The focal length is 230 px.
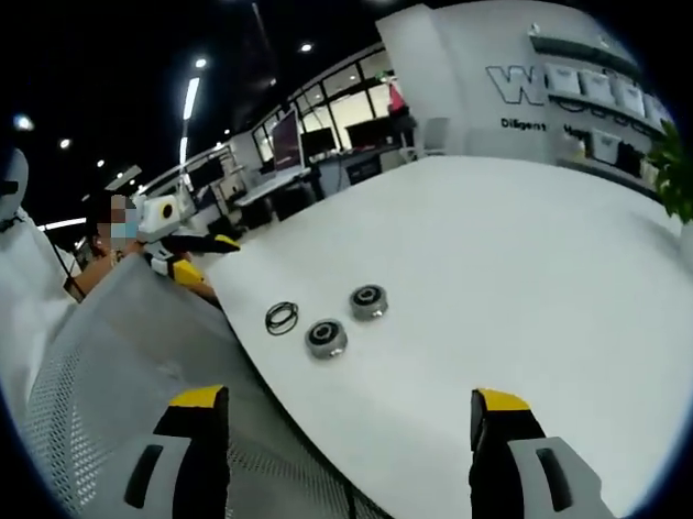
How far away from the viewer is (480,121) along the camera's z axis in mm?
1536

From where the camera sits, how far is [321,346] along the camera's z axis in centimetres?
21.0

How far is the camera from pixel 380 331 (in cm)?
22.9

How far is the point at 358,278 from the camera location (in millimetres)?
320

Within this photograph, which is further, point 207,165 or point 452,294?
point 207,165

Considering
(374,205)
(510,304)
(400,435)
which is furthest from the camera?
(374,205)

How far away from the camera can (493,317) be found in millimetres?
198

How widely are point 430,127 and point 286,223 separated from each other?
76.57 inches

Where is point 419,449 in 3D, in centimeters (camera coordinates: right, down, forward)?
(5.2, 13.5, 11.9)

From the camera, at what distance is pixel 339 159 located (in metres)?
1.95

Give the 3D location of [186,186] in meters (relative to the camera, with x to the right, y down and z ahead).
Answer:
(-2.874, -1.369, 3.326)

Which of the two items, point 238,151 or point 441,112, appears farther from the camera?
point 238,151

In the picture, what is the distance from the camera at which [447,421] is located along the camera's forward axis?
0.428 feet

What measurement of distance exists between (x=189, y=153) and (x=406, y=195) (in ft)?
14.24

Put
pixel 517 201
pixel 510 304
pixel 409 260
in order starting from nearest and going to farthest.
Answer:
pixel 510 304
pixel 409 260
pixel 517 201

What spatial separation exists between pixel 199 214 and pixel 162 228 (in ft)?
9.99

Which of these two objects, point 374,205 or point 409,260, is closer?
point 409,260

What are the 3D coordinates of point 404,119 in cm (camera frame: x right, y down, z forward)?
(58.2, -145.7, 203.5)

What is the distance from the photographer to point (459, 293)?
0.24 m

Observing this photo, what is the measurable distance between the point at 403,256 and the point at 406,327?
0.440ft

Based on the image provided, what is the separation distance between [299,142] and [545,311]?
779mm

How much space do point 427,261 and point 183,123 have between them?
13.360 ft

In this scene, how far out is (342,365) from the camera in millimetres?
205
